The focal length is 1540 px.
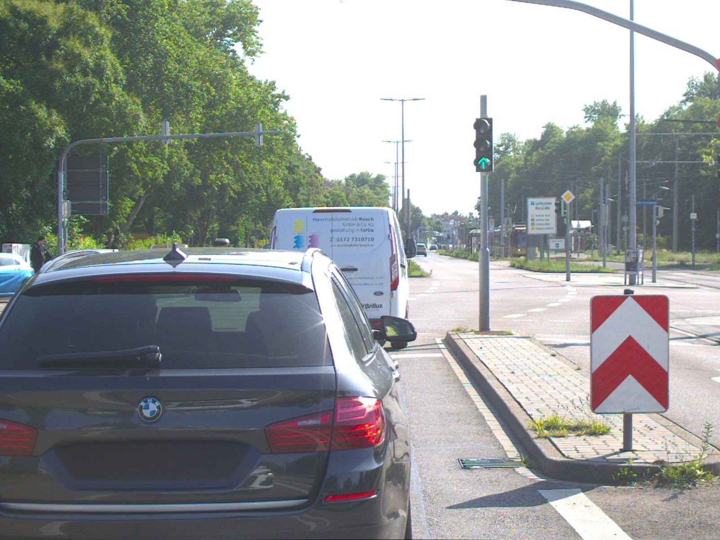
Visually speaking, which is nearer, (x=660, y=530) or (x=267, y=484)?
(x=267, y=484)

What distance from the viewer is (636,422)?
462 inches

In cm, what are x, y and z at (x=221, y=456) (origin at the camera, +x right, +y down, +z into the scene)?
(-47, 64, 527)

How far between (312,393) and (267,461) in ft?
0.93

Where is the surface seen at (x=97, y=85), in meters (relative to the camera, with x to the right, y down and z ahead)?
(-9.90, -6.91, 58.10)

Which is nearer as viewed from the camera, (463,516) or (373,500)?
(373,500)

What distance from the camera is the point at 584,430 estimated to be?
1124 centimetres

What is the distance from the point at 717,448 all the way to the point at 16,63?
50527 mm

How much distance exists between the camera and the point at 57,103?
56.1m

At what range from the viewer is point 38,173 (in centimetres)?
5639

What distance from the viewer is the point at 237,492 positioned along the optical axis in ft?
17.2

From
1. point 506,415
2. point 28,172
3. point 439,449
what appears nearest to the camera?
point 439,449

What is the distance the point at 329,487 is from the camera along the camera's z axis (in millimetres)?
5284

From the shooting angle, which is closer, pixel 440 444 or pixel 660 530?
pixel 660 530

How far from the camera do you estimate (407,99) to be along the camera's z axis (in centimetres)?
7797

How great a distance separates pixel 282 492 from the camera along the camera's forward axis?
5.20m

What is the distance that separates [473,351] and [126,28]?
49360 mm

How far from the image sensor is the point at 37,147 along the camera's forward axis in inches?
2177

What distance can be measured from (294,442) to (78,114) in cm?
5767

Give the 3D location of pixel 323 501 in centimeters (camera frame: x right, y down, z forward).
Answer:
(-12, 78, 524)

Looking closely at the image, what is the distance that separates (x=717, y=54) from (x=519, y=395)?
14.5 m

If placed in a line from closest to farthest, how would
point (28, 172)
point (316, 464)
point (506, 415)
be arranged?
point (316, 464) < point (506, 415) < point (28, 172)

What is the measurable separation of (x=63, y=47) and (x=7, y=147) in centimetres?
1034
